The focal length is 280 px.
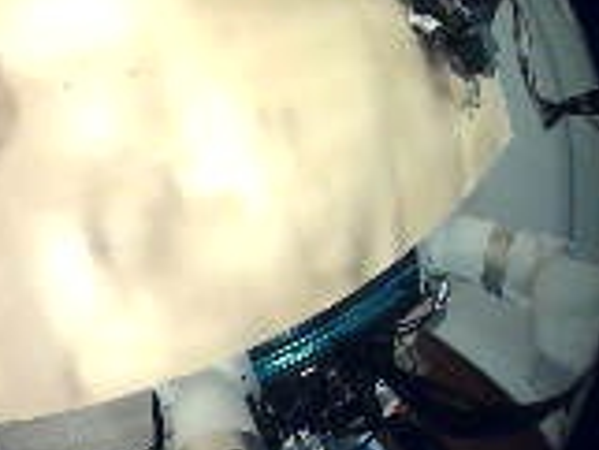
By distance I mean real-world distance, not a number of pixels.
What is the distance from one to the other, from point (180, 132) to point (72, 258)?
16.9 cm

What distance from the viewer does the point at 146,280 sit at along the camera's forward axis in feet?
0.829

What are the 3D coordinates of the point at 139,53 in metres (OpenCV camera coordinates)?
(-0.128, -0.168, 0.213)

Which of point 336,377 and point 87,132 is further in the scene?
point 336,377

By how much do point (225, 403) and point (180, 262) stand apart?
0.183 m

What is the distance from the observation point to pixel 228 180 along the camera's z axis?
28.0 cm

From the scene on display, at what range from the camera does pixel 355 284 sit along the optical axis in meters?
0.395

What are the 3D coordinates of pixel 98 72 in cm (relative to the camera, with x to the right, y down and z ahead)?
(-16.4, -15.0, 19.4)

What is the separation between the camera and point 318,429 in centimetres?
58.3

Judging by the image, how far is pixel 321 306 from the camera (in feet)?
1.223

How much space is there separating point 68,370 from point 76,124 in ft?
0.931

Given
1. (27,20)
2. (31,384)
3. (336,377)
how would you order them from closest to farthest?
1. (27,20)
2. (31,384)
3. (336,377)

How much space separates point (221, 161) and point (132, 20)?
6.68 inches

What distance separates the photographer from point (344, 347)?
20.38 inches

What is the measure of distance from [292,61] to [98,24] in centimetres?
20.6

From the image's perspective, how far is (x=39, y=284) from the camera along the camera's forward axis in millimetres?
191

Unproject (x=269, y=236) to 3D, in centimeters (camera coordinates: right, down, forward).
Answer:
(-3.1, 1.2, 31.4)

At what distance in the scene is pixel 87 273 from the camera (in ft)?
0.715

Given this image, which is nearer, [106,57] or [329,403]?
[106,57]

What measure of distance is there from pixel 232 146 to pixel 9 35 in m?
0.263

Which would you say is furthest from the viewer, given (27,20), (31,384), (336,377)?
(336,377)

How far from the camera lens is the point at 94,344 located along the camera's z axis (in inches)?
9.24

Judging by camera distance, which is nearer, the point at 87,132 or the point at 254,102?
the point at 87,132
